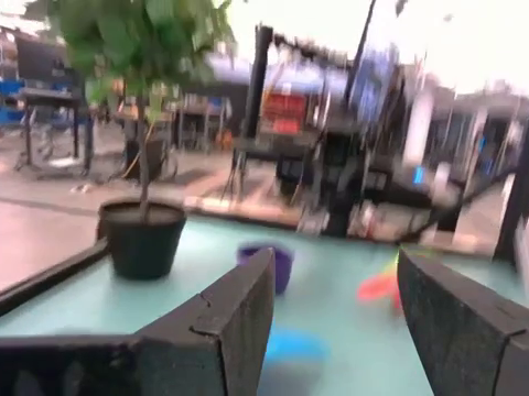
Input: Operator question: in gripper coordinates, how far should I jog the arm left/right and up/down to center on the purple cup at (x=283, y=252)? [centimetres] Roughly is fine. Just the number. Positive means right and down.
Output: [-4, 20]
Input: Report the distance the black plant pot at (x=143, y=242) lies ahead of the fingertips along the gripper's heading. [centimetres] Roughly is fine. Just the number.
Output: 33
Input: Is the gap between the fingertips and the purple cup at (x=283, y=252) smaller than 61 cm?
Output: yep
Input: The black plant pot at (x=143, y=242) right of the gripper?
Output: nope
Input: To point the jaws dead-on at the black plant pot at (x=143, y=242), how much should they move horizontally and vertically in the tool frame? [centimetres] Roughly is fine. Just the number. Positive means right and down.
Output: [-23, 16]
